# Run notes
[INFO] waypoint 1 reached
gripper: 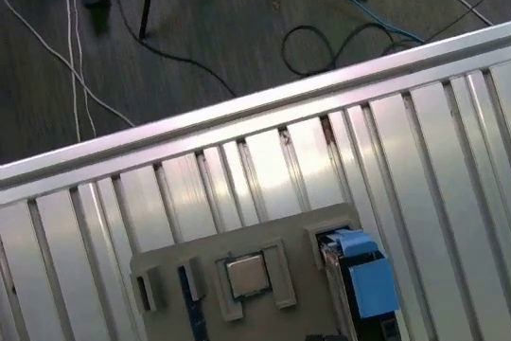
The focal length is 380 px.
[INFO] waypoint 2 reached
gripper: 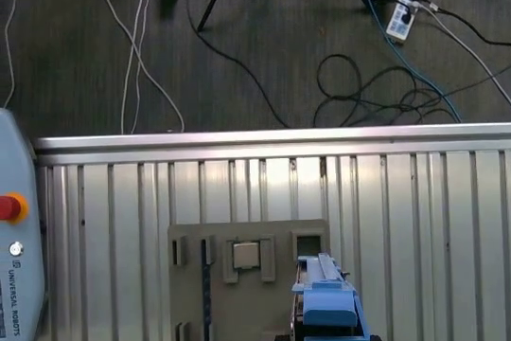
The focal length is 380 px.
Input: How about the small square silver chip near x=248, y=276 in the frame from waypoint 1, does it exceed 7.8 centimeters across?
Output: Nope.
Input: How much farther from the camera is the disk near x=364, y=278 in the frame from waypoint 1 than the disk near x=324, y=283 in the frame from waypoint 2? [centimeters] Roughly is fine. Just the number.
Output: 4
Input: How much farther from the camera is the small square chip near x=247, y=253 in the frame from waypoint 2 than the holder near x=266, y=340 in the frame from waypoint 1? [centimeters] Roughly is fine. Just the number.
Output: 14
